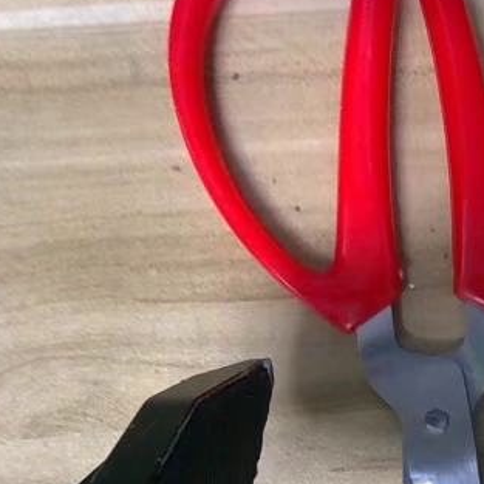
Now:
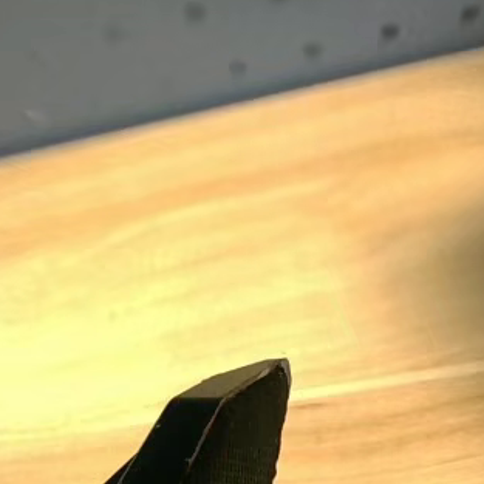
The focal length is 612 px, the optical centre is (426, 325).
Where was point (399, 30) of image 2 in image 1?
out of view
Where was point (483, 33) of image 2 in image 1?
out of view
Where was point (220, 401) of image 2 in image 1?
on the gripper
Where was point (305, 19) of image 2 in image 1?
out of view
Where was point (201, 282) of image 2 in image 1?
out of view
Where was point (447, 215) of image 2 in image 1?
out of view
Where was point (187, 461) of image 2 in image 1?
on the gripper
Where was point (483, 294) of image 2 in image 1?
out of view
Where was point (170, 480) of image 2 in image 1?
on the gripper
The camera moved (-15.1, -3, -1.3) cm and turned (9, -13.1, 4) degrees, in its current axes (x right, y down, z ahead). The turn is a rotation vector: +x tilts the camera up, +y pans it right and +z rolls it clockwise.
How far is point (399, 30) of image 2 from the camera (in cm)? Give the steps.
Same point in image 1: out of view, so can't triangulate
Depth ≈ 22.5 cm
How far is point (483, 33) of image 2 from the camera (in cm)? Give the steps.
Same point in image 1: out of view, so can't triangulate
Depth ≈ 22.7 cm
